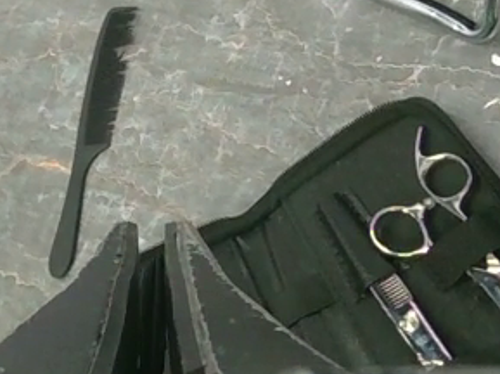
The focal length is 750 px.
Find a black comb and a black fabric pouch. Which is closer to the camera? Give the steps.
Black comb: at (109, 59), depth ≈ 54.8 cm
Black fabric pouch: at (301, 260), depth ≈ 37.3 cm
Compare the depths: 37.3 < 54.8
Closer: black fabric pouch
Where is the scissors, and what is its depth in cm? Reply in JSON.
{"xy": [490, 276], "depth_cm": 30.6}
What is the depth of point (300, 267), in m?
0.371
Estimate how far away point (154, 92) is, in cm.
50.4
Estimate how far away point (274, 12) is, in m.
0.463
